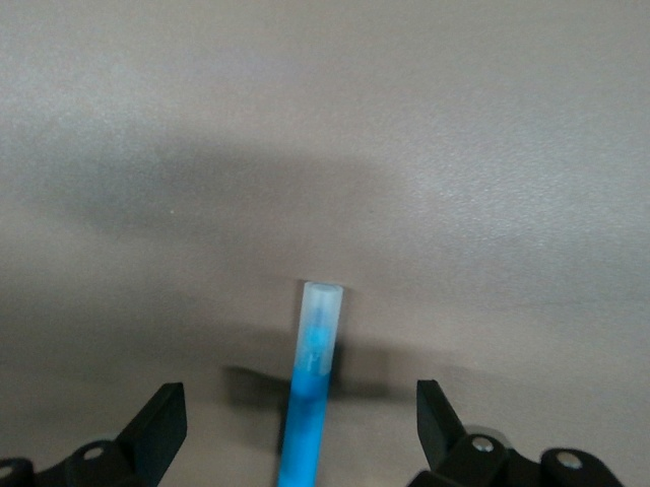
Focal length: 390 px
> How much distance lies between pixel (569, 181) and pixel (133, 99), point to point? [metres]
0.172 metres.
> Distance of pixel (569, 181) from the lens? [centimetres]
15.1 centimetres.
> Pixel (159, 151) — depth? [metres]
0.153 metres.
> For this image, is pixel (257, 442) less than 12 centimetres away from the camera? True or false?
False.
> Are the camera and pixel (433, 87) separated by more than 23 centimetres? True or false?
False.
